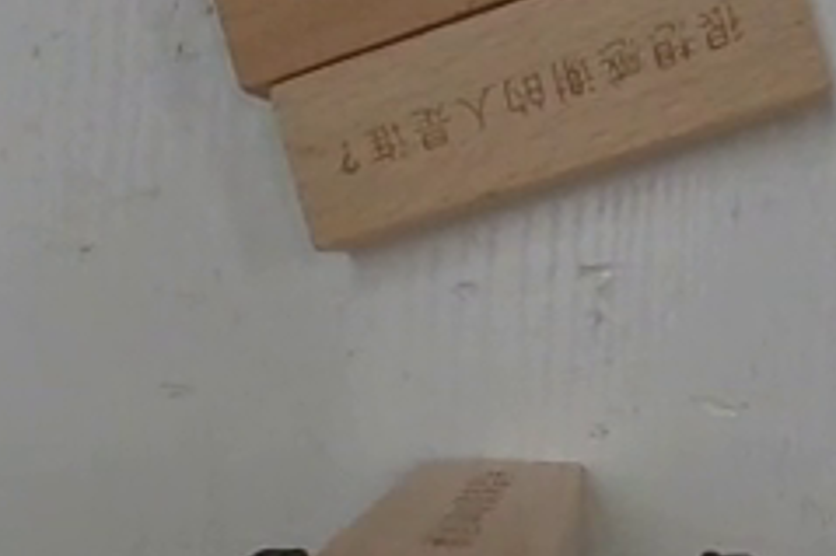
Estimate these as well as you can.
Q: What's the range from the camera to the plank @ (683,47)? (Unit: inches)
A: Approx. 7.1 in
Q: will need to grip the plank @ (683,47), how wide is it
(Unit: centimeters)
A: Approx. 2.4 cm
